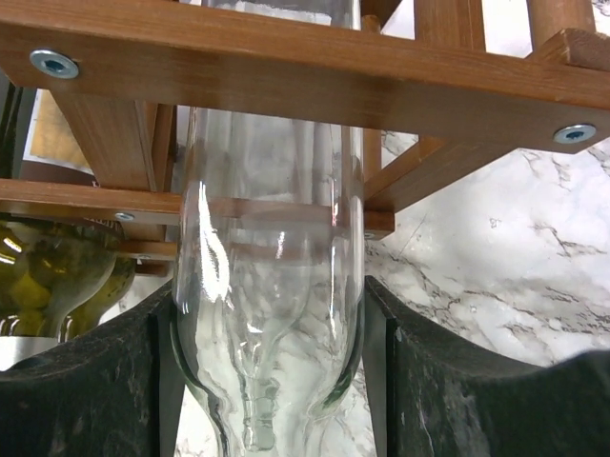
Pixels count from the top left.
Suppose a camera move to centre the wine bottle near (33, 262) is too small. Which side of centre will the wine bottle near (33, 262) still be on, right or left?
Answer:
left
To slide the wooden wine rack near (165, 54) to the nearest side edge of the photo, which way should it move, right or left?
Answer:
left
